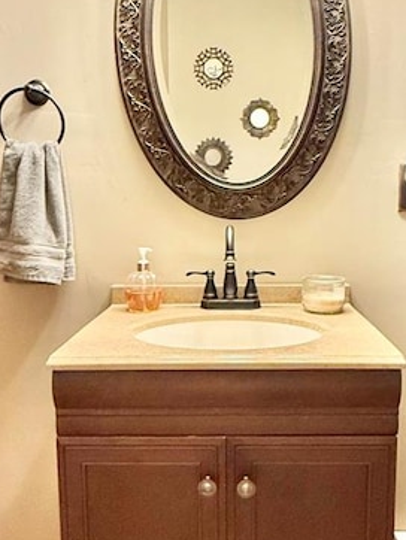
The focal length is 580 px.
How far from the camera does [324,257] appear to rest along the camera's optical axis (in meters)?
1.55

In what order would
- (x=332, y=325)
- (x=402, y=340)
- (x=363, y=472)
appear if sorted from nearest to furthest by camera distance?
(x=363, y=472) < (x=332, y=325) < (x=402, y=340)

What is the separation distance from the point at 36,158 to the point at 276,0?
2.38ft

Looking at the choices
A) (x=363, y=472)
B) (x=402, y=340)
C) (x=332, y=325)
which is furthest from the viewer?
(x=402, y=340)

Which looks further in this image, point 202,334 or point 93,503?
point 202,334

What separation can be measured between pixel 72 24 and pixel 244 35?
444 mm

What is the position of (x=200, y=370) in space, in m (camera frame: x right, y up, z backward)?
(0.00, -0.18, -1.06)

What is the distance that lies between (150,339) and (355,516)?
23.3 inches

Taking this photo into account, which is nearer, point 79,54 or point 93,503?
point 93,503

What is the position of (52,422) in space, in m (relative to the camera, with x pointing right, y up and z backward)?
(-0.41, -0.42, -1.65)

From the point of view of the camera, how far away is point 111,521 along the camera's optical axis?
1.11 meters

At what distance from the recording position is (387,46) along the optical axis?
1480mm

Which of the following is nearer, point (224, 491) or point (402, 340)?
point (224, 491)

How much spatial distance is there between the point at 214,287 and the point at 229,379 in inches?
18.4

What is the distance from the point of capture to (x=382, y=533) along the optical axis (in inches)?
42.3

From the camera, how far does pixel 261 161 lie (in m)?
1.51

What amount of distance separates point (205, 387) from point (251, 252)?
571mm

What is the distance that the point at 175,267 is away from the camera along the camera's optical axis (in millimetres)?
1570

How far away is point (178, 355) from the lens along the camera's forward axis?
42.4 inches

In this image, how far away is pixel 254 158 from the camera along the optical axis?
150 cm

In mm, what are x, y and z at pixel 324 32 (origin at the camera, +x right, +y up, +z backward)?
(312, 605, -1453)

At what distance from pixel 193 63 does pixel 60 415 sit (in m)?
0.92

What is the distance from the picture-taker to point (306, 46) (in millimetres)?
1464
